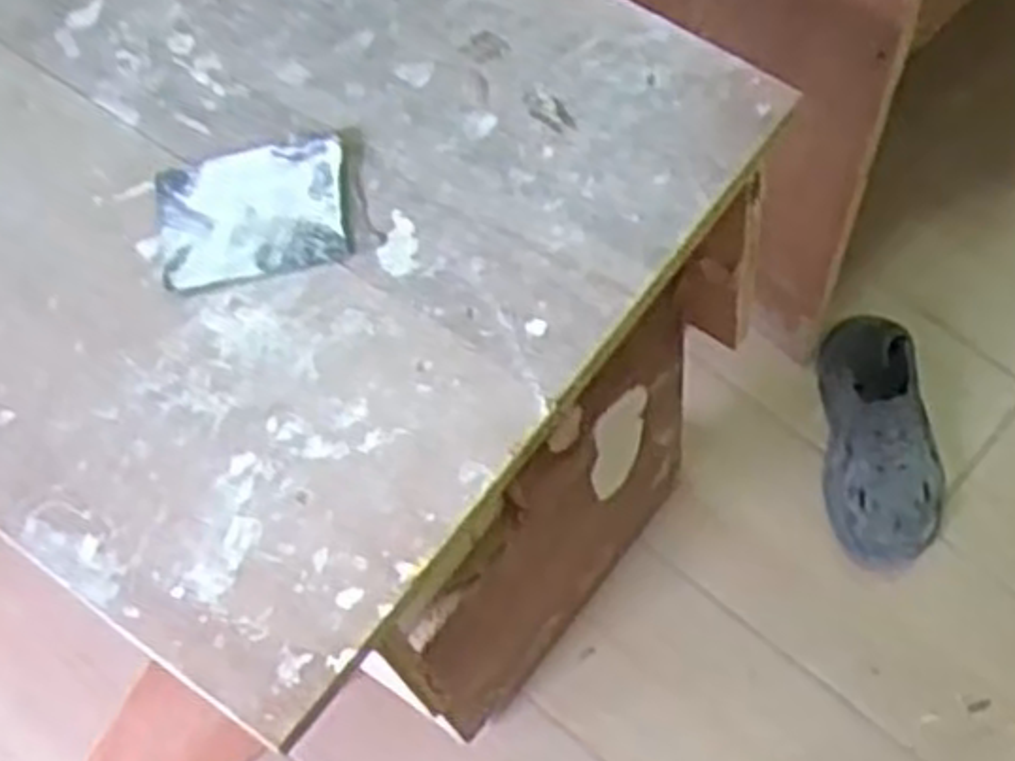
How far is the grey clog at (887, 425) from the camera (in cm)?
137.4
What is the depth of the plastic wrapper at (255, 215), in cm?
78.3
